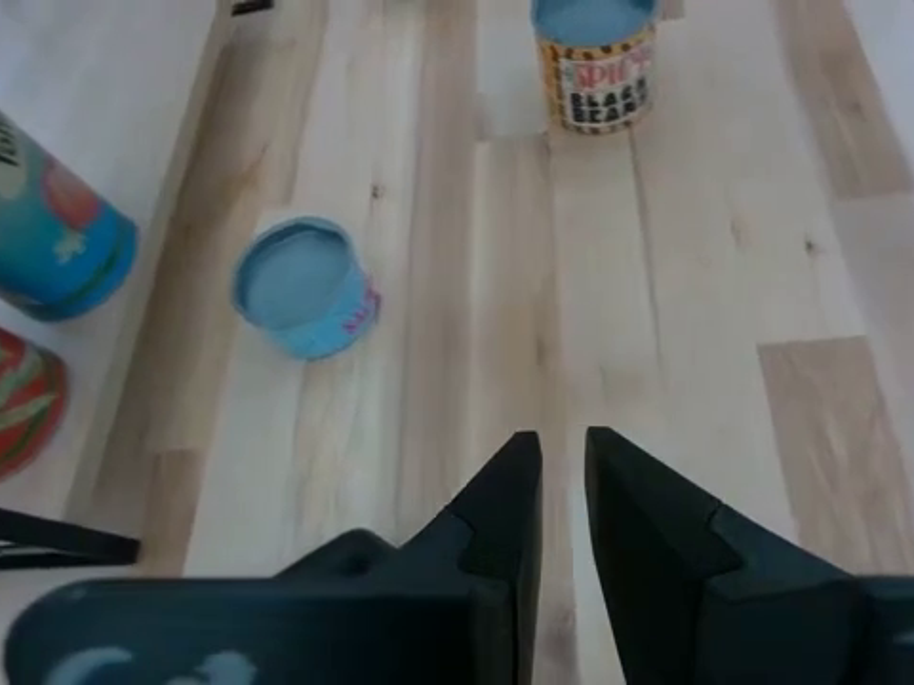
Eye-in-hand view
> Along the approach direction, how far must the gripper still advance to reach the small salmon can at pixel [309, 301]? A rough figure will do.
20cm more.
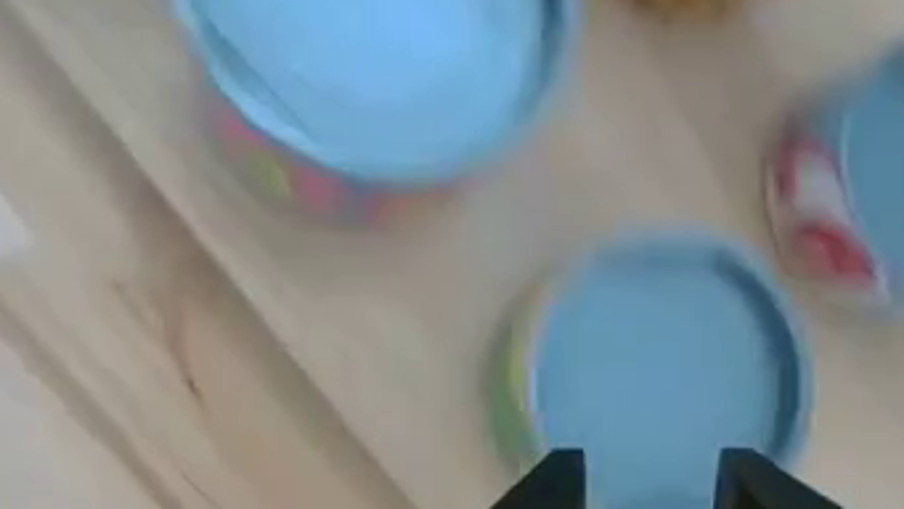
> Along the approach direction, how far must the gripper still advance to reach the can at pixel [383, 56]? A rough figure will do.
5cm more.
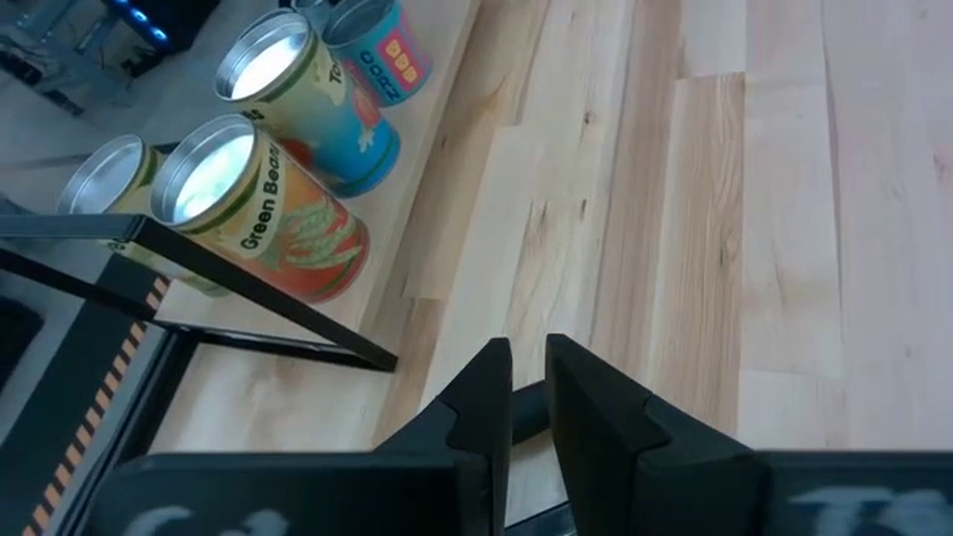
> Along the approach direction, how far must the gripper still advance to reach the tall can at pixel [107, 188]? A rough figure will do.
18cm more.
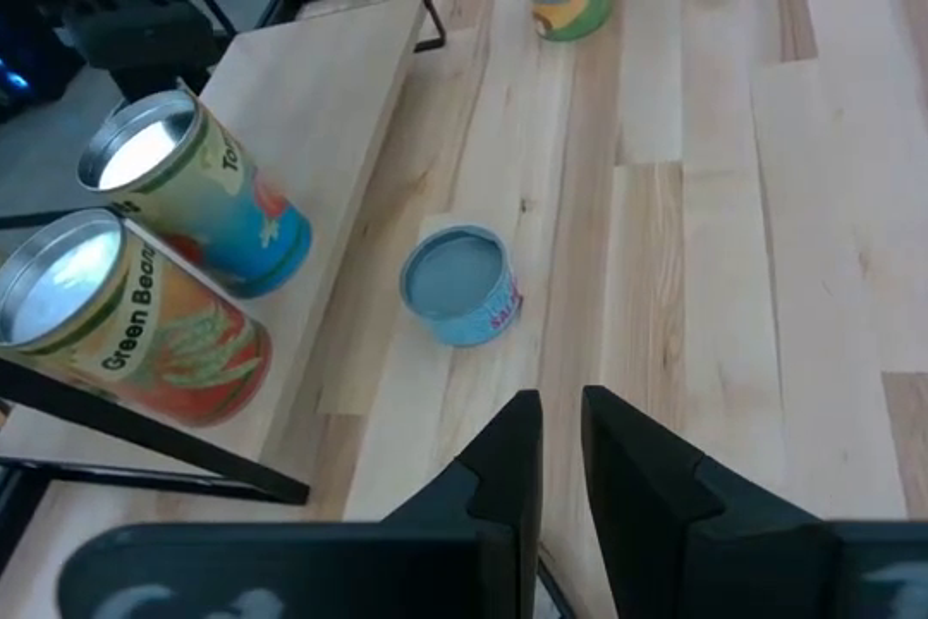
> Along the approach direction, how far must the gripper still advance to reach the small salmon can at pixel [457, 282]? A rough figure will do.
22cm more.
